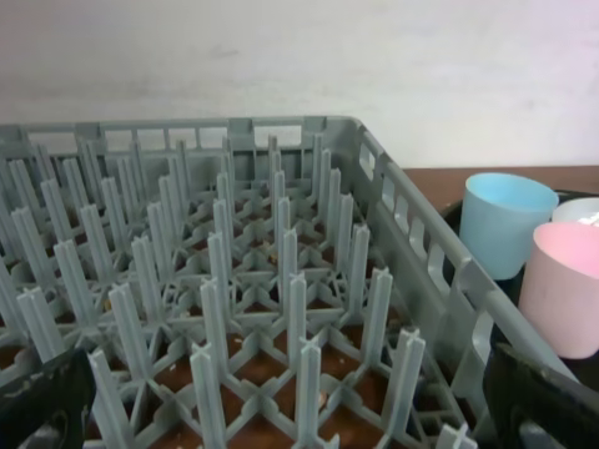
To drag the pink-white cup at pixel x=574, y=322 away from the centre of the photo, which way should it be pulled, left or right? right
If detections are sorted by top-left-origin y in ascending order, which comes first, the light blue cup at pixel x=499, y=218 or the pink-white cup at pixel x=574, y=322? the light blue cup
